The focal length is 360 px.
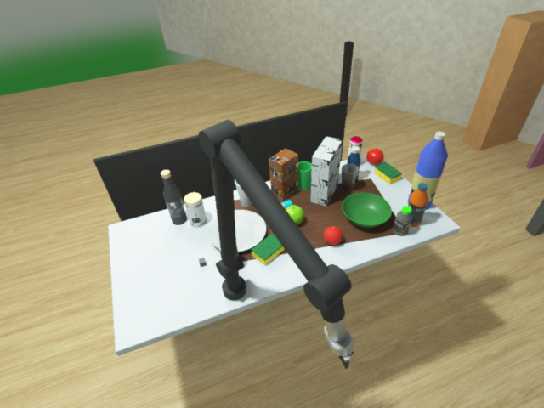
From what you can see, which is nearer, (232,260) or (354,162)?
(232,260)

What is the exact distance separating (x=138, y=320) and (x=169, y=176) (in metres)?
0.481

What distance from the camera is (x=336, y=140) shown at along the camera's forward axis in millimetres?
1358

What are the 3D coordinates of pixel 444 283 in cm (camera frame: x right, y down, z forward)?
(106.9, 49.1, 219.6)

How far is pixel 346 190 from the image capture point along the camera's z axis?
146.8 cm

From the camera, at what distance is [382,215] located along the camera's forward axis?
133.1 cm

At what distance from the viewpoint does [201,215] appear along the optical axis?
132.3cm

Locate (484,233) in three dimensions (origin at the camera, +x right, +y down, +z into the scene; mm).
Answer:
(1486, 205, 2489)

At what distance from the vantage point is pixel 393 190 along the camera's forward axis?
57.54 inches

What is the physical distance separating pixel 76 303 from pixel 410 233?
2.015 m

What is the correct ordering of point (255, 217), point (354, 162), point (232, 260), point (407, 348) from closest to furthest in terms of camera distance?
point (232, 260)
point (255, 217)
point (354, 162)
point (407, 348)

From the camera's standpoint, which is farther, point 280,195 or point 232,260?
point 280,195

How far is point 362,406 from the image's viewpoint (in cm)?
170.1

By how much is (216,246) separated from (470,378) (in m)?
1.487

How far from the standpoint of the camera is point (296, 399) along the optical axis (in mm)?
1740

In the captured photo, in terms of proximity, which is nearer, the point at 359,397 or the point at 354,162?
the point at 354,162

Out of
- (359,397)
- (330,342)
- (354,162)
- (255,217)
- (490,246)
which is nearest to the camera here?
(330,342)

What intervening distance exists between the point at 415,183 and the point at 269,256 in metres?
0.609

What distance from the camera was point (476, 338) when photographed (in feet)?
6.316

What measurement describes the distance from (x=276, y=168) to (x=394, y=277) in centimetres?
131.2

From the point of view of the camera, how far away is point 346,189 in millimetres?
1462

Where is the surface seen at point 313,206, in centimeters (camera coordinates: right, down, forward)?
(16.4, 0.8, 141.3)

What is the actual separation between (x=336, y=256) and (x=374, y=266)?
1.209 metres
